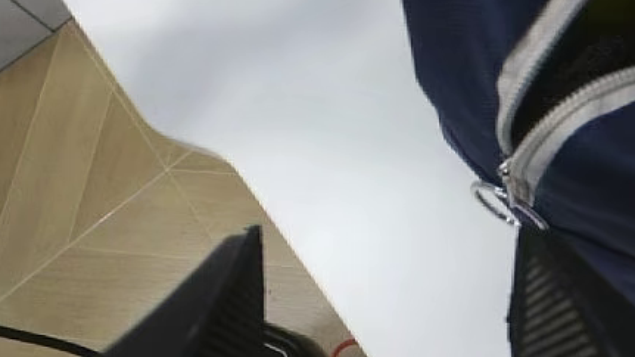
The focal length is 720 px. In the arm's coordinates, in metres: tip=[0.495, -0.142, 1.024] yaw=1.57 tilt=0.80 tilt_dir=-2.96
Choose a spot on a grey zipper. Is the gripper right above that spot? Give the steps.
Grey zipper: pixel (628, 86)
Going straight down, the gripper lands at: (468, 352)
Offset right in the image: about 0.047 m
Offset up in the image: about 0.039 m
Image right, in the arm's axes = (cos(yaw), sin(yaw)) = (cos(1.57), sin(1.57)) = (0.001, 1.000)
Image up, in the arm's axes = (-sin(yaw), cos(yaw)) = (-1.000, 0.001)
Move = offset right * image right + offset up * image up = 0.047 * (0.001, 1.000) + 0.039 * (-1.000, 0.001) = (-0.039, 0.047) m
Target = tip + move = (0.495, -0.142) + (-0.039, 0.047) = (0.456, -0.095) m
Distance to move = sqrt((-0.039)^2 + 0.047^2) = 0.061 m
Lined up (within 0.02 m)? 0.061 >= 0.02, so no
